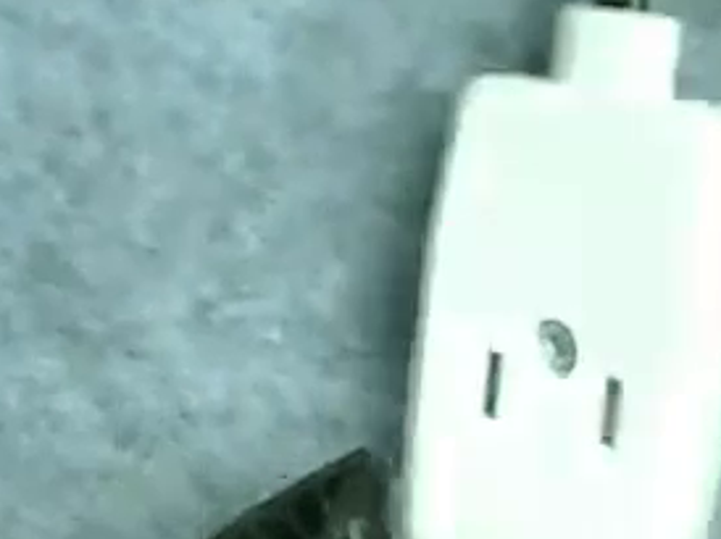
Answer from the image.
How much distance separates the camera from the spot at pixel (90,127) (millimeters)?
133 mm
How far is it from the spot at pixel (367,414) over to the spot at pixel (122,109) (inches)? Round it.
2 in
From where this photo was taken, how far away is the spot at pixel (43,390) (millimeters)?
141 mm
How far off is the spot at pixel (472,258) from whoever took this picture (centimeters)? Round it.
12 cm
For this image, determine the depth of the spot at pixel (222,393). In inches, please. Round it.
6 in
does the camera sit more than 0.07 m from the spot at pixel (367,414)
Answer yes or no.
yes
